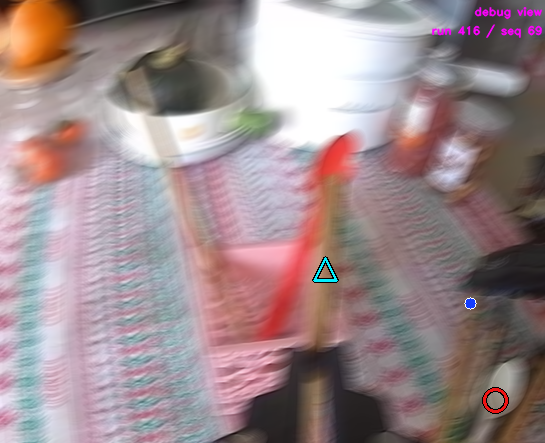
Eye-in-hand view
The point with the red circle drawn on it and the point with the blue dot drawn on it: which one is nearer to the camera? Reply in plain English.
Pretty sure it's the point with the red circle drawn on it.
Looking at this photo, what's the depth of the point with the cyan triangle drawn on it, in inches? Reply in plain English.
4.9 inches from the camera.
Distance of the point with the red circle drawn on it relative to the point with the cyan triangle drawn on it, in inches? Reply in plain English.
Straight line: 10.8 inches.
